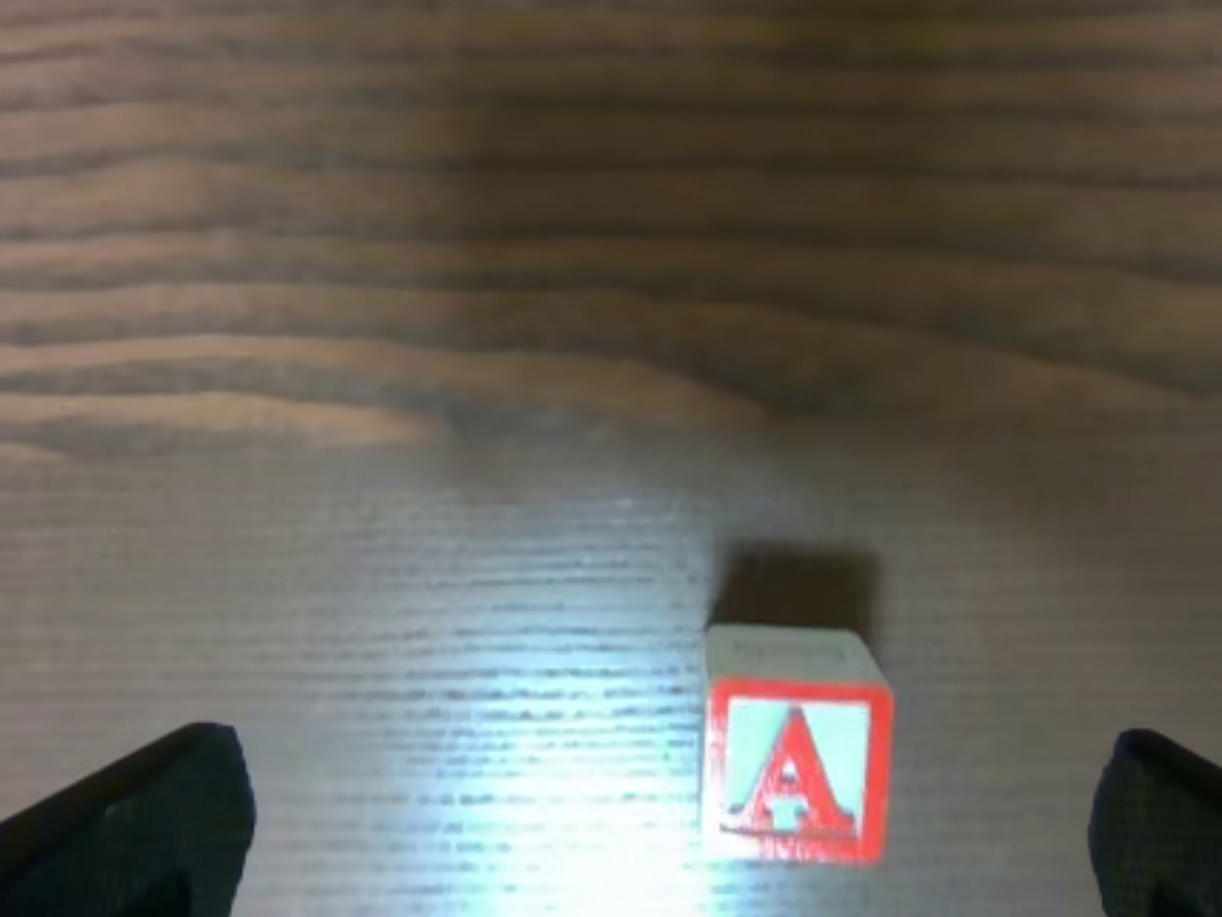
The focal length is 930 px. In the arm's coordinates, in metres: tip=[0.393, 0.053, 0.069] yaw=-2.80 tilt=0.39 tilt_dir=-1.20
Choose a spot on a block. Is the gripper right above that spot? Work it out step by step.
Block: at (800, 692)
Going straight down, the gripper lands at: (663, 601)
Offset right in the picture ~ 0.023 m
Offset up in the picture ~ -0.007 m
Picture right, in the arm's axes = (cos(yaw), sin(yaw)) = (cos(-2.80), sin(-2.80)) = (-0.942, -0.335)
Picture up, in the arm's axes = (-sin(yaw), cos(yaw)) = (0.335, -0.942)
Move = offset right * picture right + offset up * picture up = 0.023 * (-0.942, -0.335) + (-0.007) * (0.335, -0.942) = (-0.024, -0.001) m
Goal = tip + move = (0.393, 0.053) + (-0.024, -0.001) = (0.369, 0.052) m
Length of the move = sqrt((-0.024)**2 + (-0.001)**2) = 0.024 m
Lined up (within 0.02 m)? 0.024 >= 0.02, so no
